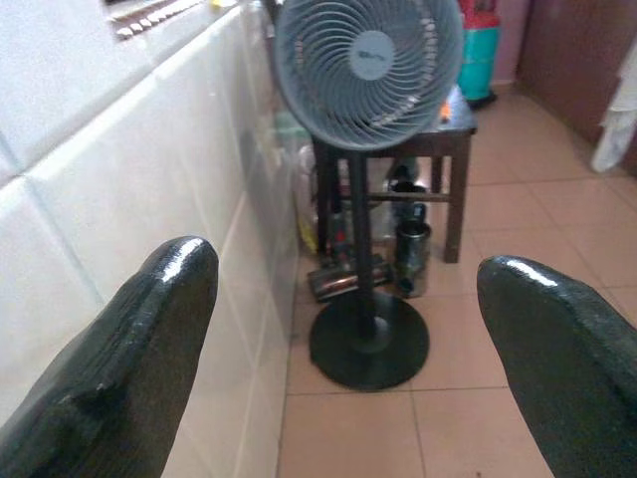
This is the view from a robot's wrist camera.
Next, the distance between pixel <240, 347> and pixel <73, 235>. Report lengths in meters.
The distance is about 0.361 m.
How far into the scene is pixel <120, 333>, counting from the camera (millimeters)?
The depth is 63 mm.
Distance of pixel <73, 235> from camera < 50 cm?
yes
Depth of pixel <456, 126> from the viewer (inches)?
Maybe 36.0 in.
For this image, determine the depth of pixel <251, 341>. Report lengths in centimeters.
I'd say 63.6 cm.
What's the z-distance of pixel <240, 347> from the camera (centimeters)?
Looks like 58.0 cm.
